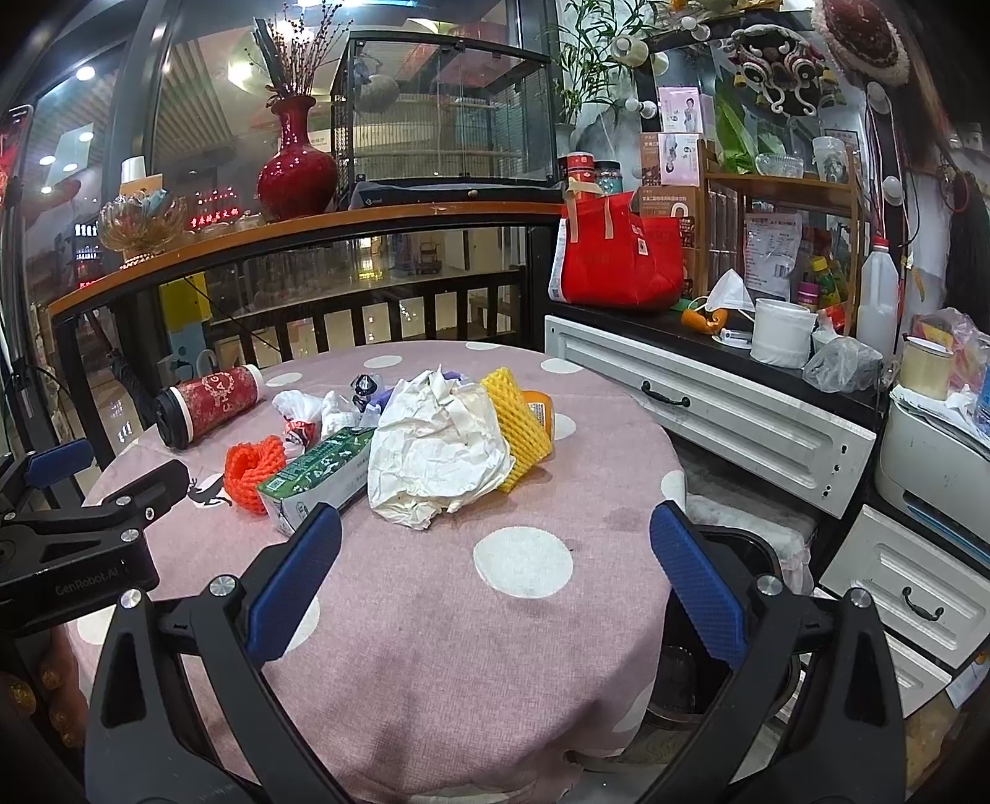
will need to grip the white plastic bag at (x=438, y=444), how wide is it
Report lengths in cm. Approx. 12.2 cm
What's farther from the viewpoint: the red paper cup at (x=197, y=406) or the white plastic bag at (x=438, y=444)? The red paper cup
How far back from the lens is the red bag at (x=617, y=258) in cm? Approx. 74.0 cm
